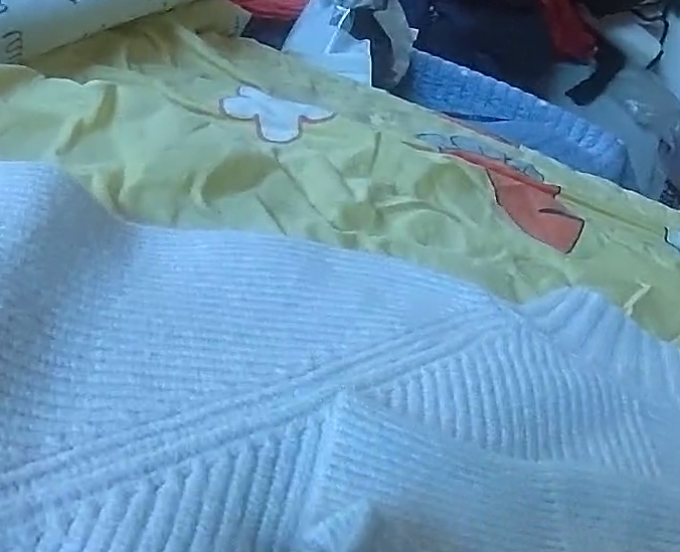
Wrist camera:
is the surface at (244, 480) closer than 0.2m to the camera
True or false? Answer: True.
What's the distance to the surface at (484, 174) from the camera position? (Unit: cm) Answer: 41.8cm.
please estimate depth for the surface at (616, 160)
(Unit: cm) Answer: 71.6cm.
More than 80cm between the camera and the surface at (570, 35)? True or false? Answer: True.
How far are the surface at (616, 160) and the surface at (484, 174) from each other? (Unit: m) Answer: 0.360m.
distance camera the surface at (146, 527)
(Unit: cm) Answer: 13.9cm.
